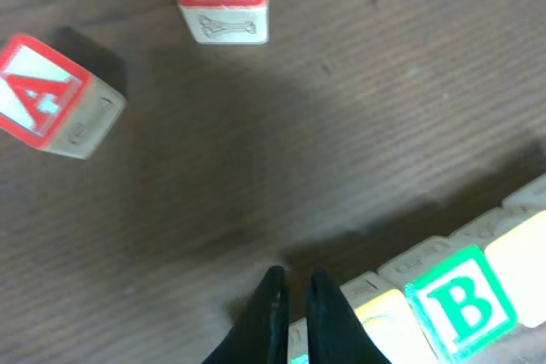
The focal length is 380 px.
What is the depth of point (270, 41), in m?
0.160
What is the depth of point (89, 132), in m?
0.138
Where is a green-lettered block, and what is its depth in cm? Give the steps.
Location: (456, 295)
Edge pixels: (423, 327), (499, 285)
Span in the image = √((499 − 423)² + (327 − 285)²) = 87 px
True span ≈ 2.9 cm
Distance from the camera = focal length × true span ÷ span in the image = 380 × 2.9 ÷ 87 = 12.7 cm
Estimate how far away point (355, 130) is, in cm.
15.8
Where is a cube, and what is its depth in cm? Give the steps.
Location: (39, 96)
Edge pixels: (22, 139), (71, 61)
Span in the image = √((71 − 22)² + (139 − 61)²) = 92 px
True span ≈ 2.9 cm
Distance from the camera = focal length × true span ÷ span in the image = 380 × 2.9 ÷ 92 = 12.0 cm
